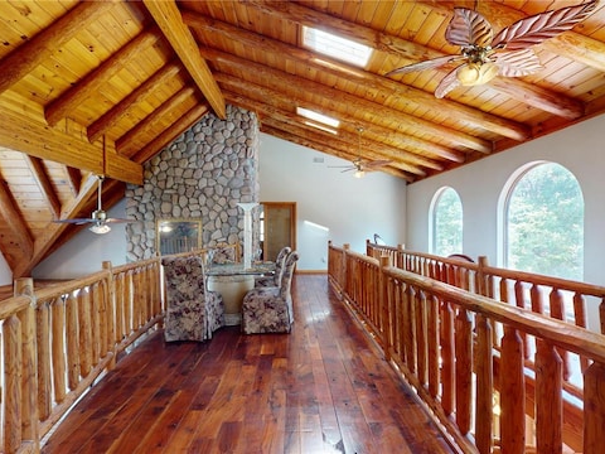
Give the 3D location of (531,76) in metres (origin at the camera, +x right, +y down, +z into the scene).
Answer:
(2.45, -1.61, 3.61)

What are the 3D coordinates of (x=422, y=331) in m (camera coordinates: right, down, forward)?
(0.74, 0.64, 2.08)

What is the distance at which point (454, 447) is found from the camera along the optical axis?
69.6 inches

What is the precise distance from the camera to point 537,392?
3.69 ft

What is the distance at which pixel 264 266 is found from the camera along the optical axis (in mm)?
4629

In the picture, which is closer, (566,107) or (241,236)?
(566,107)

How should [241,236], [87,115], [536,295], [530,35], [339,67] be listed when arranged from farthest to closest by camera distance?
[241,236] → [87,115] → [339,67] → [536,295] → [530,35]

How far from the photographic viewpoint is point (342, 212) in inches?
376

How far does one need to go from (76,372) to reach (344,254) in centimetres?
376

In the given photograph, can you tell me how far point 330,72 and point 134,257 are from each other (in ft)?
18.7

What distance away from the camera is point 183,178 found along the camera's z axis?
7367 millimetres

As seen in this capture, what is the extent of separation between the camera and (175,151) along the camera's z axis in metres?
7.36

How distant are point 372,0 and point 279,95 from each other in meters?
2.98

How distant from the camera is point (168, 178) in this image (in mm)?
7378

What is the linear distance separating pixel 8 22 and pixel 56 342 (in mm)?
2959

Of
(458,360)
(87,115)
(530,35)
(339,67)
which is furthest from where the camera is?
(87,115)

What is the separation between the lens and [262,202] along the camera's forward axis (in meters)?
9.37

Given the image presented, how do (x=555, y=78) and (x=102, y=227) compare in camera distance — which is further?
(x=102, y=227)

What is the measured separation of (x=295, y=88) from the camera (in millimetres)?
5226

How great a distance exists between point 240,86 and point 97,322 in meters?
4.62

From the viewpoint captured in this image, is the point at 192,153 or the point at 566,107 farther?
the point at 192,153

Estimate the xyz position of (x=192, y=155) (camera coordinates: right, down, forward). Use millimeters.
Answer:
(-2410, -1557, 7363)

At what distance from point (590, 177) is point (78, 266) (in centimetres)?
976
